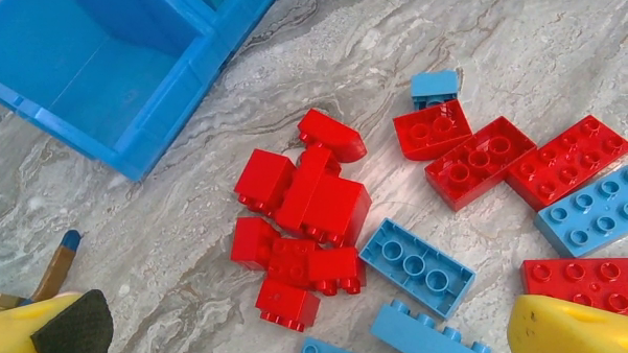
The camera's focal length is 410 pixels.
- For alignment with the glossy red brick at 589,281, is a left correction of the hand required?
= no
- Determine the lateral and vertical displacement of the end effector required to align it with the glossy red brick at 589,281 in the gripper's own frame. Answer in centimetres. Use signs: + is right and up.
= 15.6, -8.1
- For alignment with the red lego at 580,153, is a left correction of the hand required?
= no
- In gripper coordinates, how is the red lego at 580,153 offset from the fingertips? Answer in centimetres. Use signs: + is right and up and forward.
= 17.2, -3.0, 16.4
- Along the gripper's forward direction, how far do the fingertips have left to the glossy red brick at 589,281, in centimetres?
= 10.5
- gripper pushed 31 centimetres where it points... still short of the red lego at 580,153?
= no
